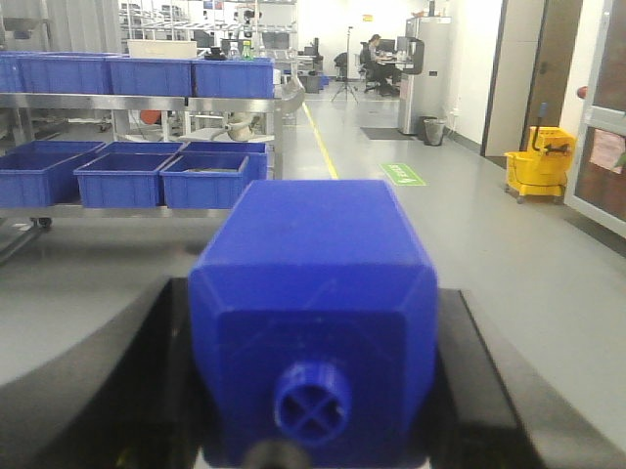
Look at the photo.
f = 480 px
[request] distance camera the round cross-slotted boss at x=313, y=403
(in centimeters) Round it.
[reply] 8
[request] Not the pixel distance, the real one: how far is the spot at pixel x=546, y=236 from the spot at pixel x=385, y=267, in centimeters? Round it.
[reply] 312
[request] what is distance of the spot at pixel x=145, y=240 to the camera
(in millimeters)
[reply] 2663
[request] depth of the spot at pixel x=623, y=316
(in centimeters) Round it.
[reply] 206
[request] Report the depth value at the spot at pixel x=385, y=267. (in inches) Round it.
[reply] 3
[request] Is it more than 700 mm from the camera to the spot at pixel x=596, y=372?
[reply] yep
